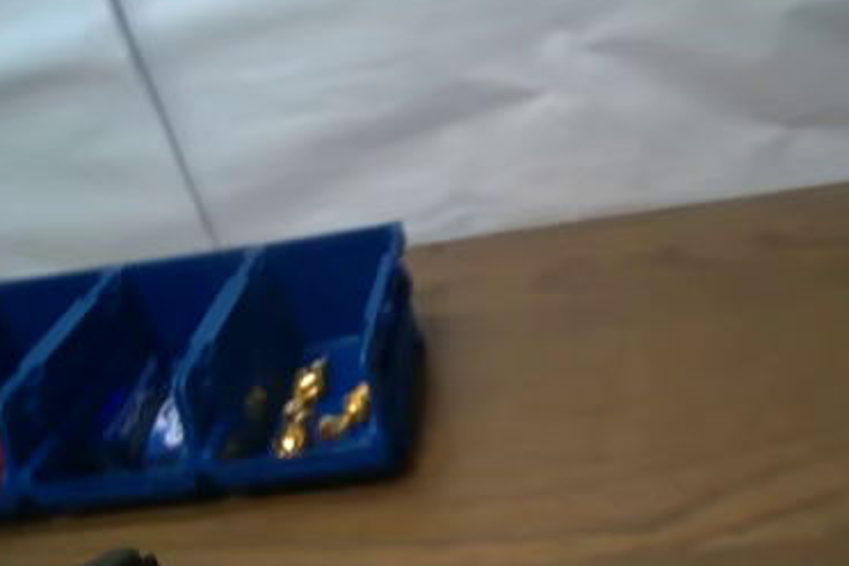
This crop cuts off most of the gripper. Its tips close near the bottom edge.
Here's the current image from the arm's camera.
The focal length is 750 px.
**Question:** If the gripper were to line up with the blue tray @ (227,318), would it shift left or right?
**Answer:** Left.

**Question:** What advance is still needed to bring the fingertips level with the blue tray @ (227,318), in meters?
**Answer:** 0.285 meters.

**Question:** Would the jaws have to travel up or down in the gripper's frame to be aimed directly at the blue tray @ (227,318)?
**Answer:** Down.

